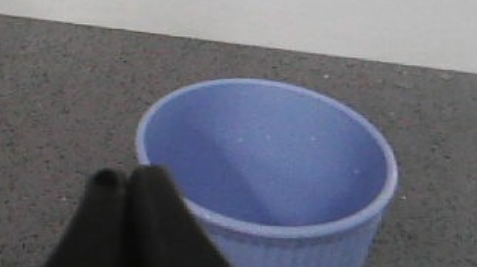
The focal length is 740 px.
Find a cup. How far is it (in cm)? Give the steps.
Pixel: (286, 176)
Edge pixels: (191, 85), (364, 258)
Size in pixels = √((364 - 191)² + (258 - 85)²) = 245 px
True size ≈ 8.2 cm
Depth = focal length × true size / size in pixels = 740 × 8.2 / 245 = 24.8 cm
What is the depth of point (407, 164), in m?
0.409
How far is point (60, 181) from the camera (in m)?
0.392
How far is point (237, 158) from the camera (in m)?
0.275
